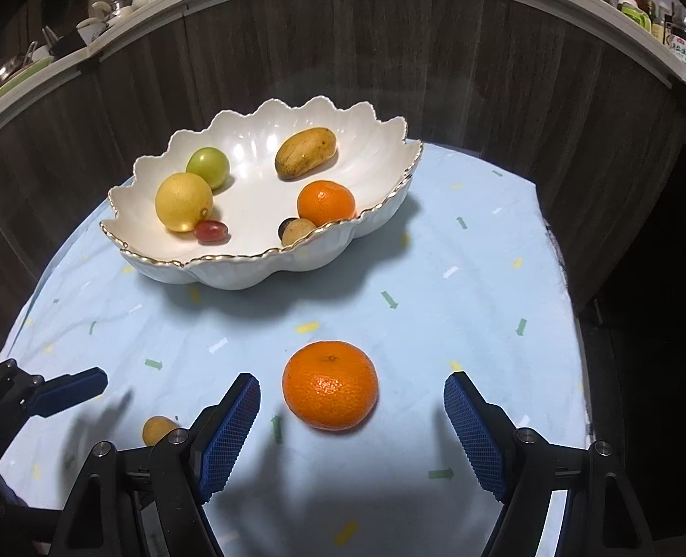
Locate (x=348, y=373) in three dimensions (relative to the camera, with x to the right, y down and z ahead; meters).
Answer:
(0.002, 0.043, 0.127)

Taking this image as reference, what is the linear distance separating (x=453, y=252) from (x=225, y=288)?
0.561 feet

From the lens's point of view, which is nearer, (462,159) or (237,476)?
(237,476)

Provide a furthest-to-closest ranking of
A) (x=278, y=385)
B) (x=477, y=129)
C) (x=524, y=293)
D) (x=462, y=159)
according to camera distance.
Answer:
(x=477, y=129)
(x=462, y=159)
(x=524, y=293)
(x=278, y=385)

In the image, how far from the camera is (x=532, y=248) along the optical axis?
217mm

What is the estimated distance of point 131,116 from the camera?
1.810ft

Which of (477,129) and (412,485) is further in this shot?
(477,129)

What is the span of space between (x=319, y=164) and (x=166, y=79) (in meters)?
0.538

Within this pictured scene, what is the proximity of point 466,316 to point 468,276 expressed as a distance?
37mm

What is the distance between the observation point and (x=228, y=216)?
26.1cm

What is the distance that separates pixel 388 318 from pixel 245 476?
13.0 cm

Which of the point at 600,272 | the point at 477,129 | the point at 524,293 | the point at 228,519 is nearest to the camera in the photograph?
the point at 228,519

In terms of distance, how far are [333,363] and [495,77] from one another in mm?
499

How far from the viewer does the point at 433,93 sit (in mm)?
411

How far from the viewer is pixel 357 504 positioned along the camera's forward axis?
113mm

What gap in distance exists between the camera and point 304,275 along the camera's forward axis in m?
0.214

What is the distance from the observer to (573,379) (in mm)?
136

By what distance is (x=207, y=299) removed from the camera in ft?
0.666

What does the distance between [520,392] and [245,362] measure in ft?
0.552

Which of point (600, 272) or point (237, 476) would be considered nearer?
point (237, 476)

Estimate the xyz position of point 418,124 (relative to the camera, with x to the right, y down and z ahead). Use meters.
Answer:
(0.132, -0.278, 0.466)

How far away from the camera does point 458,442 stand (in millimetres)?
128

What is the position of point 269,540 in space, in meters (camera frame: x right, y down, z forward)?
(-0.038, 0.129, 0.099)
